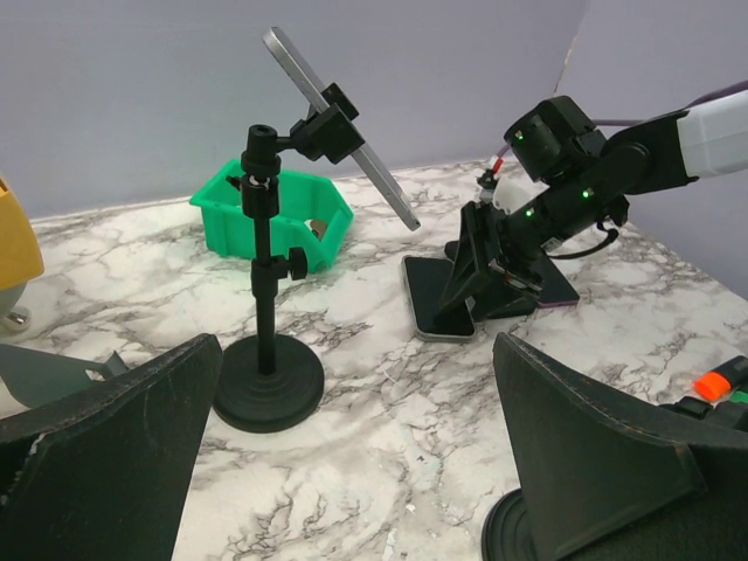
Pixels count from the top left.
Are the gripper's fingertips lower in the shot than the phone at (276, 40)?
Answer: Yes.
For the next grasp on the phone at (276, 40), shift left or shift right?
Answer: Left.
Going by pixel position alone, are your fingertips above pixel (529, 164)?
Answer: No.
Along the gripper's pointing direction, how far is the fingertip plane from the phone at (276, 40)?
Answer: 16.9 cm.
